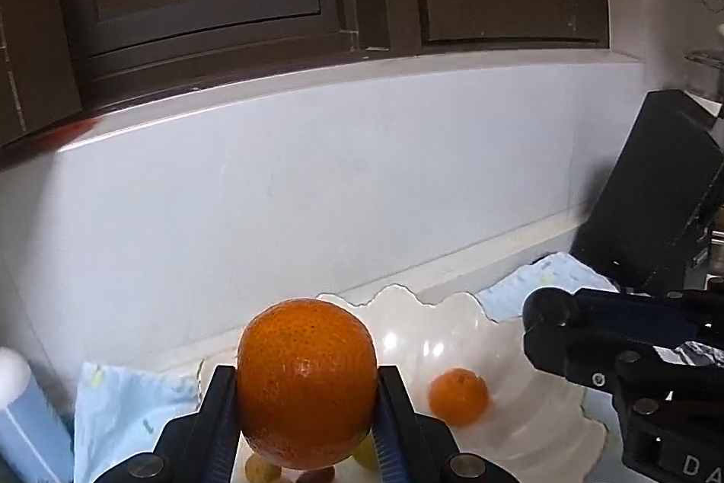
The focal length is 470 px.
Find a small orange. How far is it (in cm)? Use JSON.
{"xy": [308, 365], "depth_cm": 10.4}
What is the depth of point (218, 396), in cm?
10.2
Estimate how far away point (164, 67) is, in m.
0.41
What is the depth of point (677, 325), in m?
0.13
